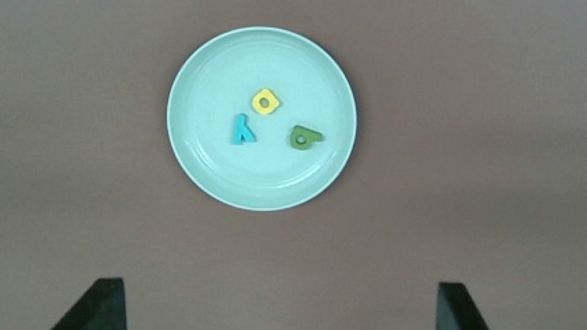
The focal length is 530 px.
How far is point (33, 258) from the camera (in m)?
0.613
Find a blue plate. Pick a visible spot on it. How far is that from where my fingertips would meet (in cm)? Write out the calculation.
Where the fingertips would meet: at (286, 293), depth ≈ 16.4 cm
Blue plate: at (257, 154), depth ≈ 58.3 cm
Forward = object depth - fingertip depth = 58.3 - 16.4 = 41.9 cm
Right of the fingertips ≈ -5.8 cm
Down from the fingertips ≈ -0.1 cm
Straight-line distance = √(forward² + right² + down²) = √(41.9² + (-5.8)² + (-0.1)²) = 42.3 cm
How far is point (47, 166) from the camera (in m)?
0.592
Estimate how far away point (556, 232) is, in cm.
60.0
